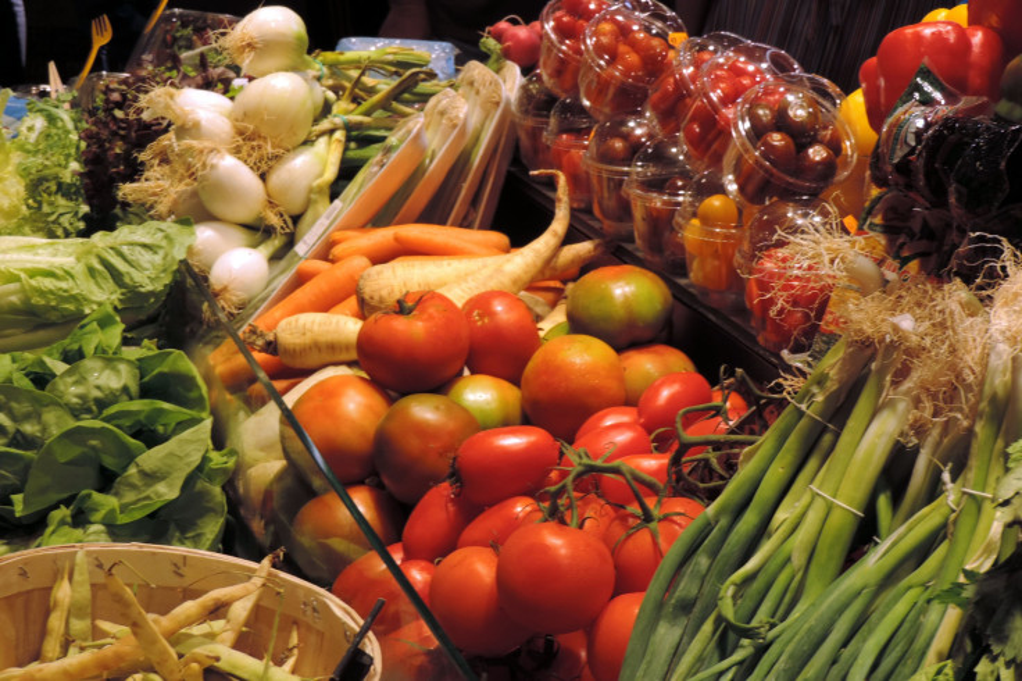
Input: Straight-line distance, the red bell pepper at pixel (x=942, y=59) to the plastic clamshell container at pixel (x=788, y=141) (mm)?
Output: 150 mm
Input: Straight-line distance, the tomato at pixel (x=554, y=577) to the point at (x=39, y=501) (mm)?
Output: 354 mm
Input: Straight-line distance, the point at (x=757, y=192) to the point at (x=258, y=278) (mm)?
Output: 487 mm
